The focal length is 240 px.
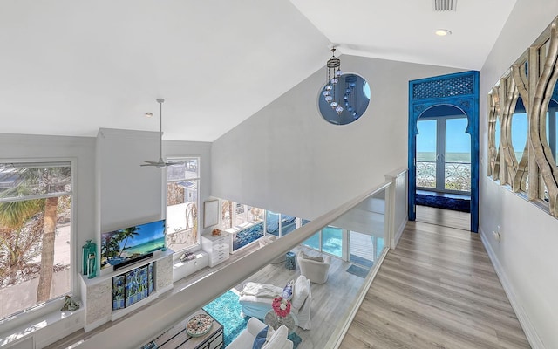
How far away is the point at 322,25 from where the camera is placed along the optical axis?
3.67 metres

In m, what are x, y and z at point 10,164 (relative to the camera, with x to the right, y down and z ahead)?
(-5.07, -0.19, 4.49)

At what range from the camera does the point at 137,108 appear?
182 inches

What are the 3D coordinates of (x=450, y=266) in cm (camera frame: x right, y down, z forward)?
(200, 107, 278)

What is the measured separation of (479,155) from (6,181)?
8344mm

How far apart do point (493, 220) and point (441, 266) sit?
34.5 inches

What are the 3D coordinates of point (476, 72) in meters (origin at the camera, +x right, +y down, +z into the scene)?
(3.12, -1.60, 3.76)

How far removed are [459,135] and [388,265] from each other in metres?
4.10

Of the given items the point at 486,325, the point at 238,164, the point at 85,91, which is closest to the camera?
the point at 486,325

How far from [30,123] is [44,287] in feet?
11.3

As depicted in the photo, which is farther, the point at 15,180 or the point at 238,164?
the point at 238,164

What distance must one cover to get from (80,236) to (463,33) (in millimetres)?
7634

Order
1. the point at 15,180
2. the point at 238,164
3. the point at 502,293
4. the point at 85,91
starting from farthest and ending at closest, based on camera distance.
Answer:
the point at 238,164, the point at 15,180, the point at 85,91, the point at 502,293

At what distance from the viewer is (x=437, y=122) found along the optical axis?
5.55 metres

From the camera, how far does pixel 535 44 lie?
1544 millimetres

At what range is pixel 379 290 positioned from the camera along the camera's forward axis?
2.36 metres

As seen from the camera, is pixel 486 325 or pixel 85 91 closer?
pixel 486 325

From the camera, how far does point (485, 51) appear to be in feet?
10.00

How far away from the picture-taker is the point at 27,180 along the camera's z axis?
473cm

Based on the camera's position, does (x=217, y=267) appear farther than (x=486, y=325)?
Yes

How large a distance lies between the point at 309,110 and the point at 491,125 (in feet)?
11.3

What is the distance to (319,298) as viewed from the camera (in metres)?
1.51

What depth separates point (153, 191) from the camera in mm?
5941
